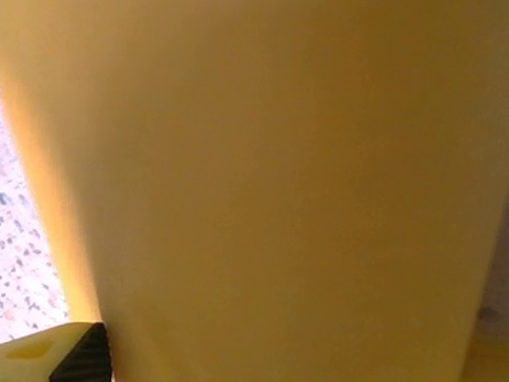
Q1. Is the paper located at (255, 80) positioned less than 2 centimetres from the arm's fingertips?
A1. No.

